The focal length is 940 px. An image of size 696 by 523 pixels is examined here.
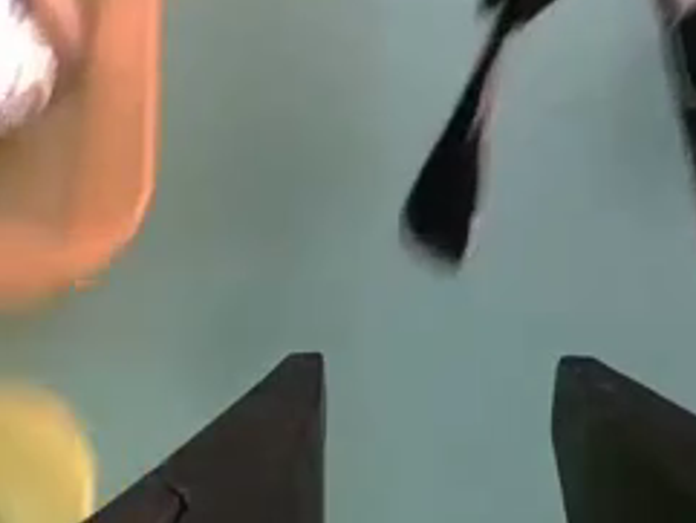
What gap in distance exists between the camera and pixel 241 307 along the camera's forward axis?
0.290 meters

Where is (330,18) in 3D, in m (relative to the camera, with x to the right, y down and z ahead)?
(-0.006, -0.089, 0.340)

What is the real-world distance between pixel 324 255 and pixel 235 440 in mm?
227

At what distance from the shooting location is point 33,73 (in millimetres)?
253

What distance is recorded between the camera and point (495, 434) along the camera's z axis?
0.314 metres

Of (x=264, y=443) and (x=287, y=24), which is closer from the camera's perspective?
(x=264, y=443)

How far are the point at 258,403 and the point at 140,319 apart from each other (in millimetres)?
192

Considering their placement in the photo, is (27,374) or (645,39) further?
(645,39)

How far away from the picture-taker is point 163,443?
0.268 m

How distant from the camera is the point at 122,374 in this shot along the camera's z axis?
0.269 meters

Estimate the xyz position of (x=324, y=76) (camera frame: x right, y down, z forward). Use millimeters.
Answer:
(-8, -66, 331)

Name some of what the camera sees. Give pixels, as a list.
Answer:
- thin black spoon (460, 137)

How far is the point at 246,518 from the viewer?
0.067 metres

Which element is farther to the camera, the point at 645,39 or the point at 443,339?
the point at 645,39

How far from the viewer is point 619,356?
34.7 cm

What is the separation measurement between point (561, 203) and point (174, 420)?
0.172 metres

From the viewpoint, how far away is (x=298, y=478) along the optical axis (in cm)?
8.0

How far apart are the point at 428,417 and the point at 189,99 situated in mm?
130
